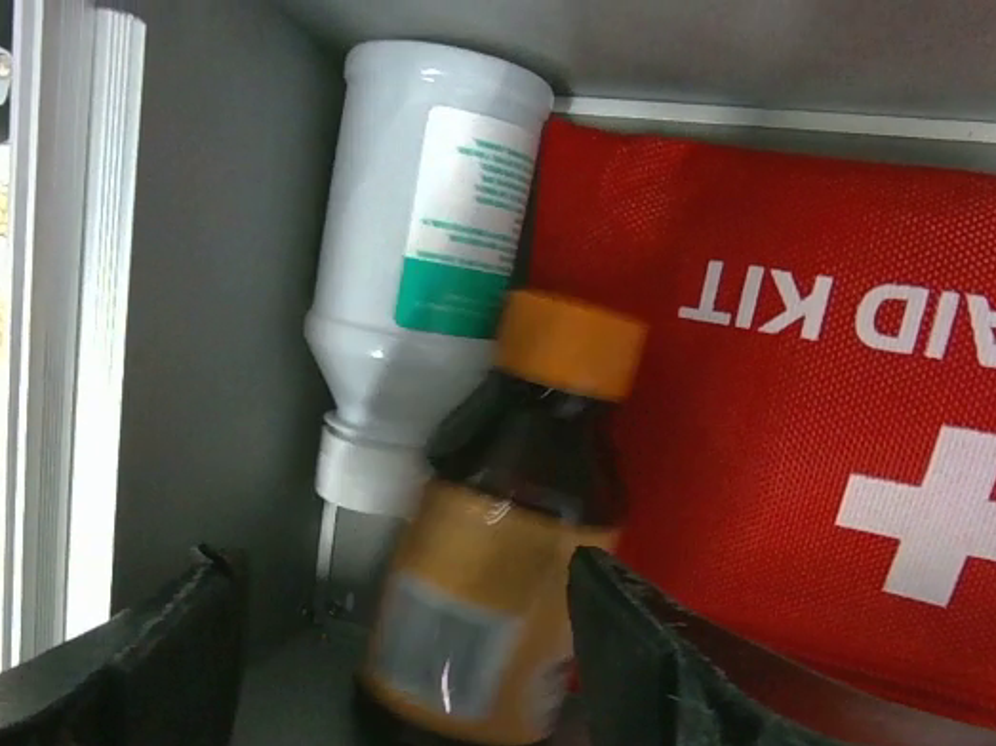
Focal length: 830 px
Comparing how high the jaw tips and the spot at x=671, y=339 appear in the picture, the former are lower.
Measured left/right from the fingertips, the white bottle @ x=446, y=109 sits 8 mm to the right.
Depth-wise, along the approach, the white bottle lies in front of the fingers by 79 mm.
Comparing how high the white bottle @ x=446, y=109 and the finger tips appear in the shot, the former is higher.
